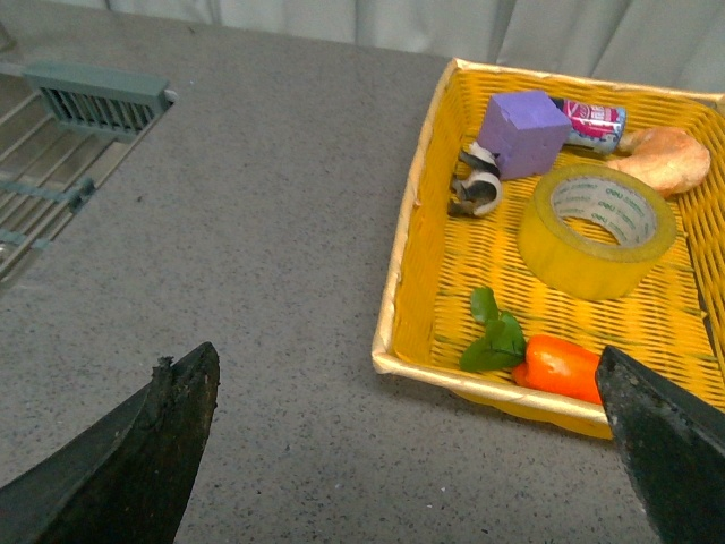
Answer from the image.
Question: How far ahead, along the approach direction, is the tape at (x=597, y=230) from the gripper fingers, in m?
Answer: 0.305 meters.

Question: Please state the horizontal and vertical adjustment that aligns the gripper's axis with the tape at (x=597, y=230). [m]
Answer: Right: 0.210 meters, then down: 0.103 meters.

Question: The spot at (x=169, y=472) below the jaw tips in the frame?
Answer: Yes.

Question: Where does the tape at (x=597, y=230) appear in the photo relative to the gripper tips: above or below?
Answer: Above.

